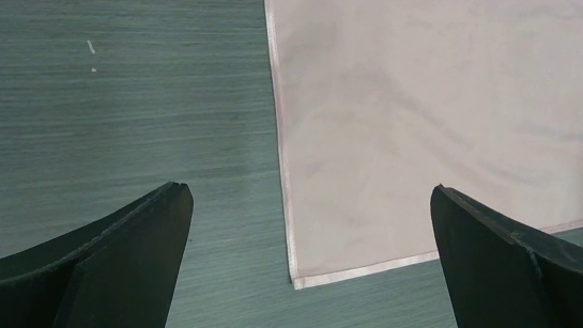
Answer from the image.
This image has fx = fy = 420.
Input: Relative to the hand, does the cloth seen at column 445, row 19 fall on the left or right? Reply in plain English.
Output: Hmm, right.
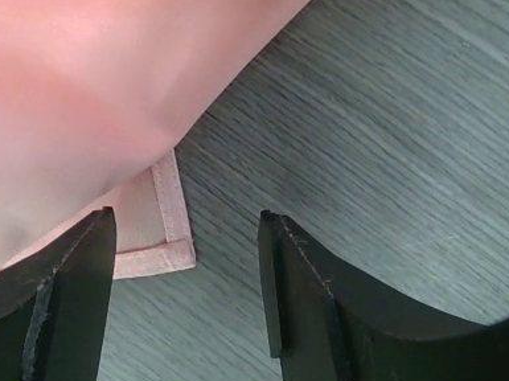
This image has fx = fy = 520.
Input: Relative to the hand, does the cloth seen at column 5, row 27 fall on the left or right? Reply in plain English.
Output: Hmm, left.
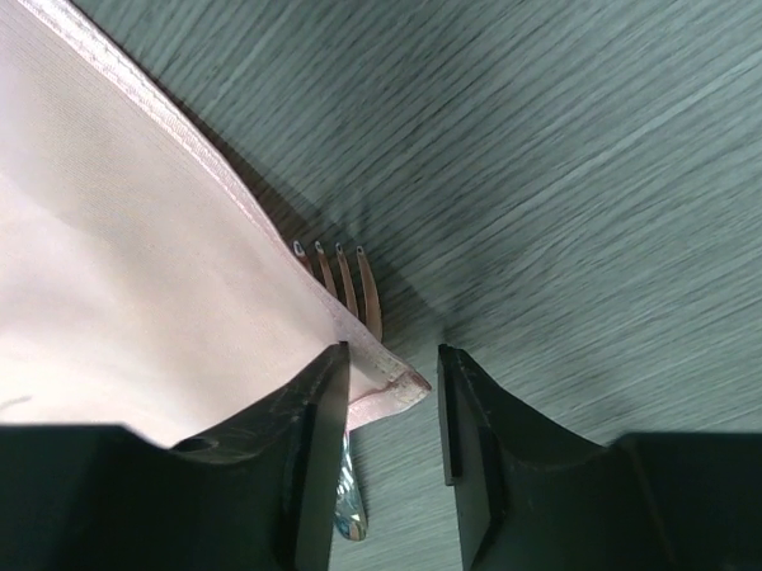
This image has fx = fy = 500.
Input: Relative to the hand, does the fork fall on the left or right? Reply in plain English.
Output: Hmm, left.
